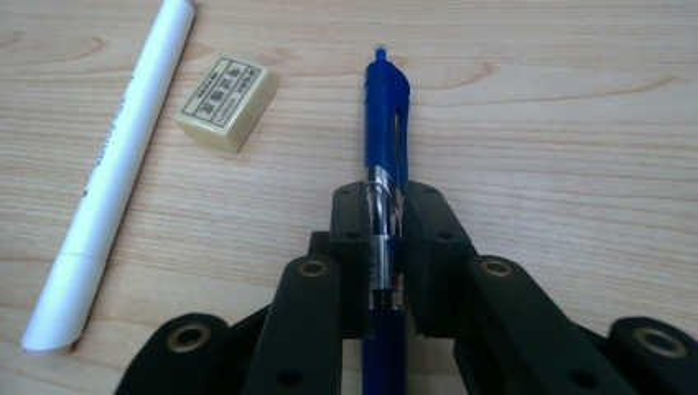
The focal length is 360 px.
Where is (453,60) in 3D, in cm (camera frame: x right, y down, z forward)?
(4.2, -5.4, 14.2)

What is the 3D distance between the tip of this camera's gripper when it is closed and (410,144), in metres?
0.029

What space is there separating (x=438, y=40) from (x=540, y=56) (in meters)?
0.040

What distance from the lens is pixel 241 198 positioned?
12.3cm

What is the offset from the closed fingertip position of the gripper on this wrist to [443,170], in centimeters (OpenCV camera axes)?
(2.4, -1.6, 1.0)

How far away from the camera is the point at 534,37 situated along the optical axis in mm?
144

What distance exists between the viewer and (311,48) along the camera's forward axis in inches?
5.87

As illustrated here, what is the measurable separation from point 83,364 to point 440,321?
0.104 m

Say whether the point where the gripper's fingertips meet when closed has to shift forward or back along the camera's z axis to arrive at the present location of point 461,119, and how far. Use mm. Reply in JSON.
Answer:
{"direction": "forward", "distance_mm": 18}

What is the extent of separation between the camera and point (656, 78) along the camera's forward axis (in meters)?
0.132

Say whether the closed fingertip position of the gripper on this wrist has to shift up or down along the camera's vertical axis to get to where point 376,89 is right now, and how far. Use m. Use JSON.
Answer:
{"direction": "up", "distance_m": 0.040}

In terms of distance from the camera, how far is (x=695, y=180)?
0.115 m

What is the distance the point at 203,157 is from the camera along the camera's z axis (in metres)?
0.131

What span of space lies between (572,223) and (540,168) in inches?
0.80

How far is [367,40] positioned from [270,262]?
0.099 meters

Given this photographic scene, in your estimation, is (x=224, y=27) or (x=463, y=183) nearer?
(x=463, y=183)

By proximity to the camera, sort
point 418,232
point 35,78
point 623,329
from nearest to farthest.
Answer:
point 623,329 → point 418,232 → point 35,78

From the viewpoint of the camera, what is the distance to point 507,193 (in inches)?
4.63

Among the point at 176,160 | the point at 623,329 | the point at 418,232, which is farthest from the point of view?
the point at 176,160

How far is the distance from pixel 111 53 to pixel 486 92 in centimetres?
15.9

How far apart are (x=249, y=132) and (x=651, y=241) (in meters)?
0.136

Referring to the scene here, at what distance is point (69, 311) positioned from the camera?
101mm

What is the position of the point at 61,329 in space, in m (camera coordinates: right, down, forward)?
(-0.080, 0.037, 0.099)

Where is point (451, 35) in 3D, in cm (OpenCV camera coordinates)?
(4.3, -6.7, 14.7)

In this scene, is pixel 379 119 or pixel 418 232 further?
pixel 379 119

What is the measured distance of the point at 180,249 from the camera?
11.7 centimetres

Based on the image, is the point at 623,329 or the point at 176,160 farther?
the point at 176,160
